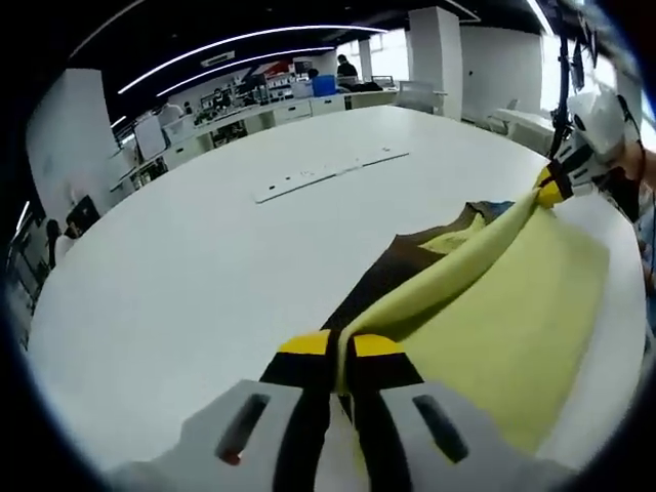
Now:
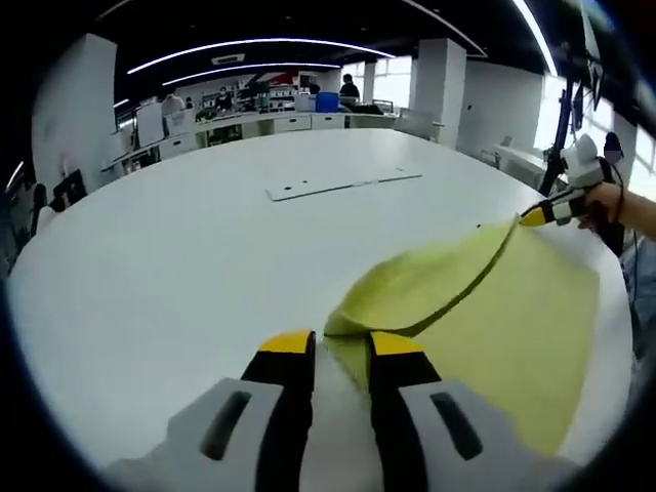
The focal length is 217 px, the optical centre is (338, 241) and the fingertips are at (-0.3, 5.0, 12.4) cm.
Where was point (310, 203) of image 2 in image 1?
[294, 200]
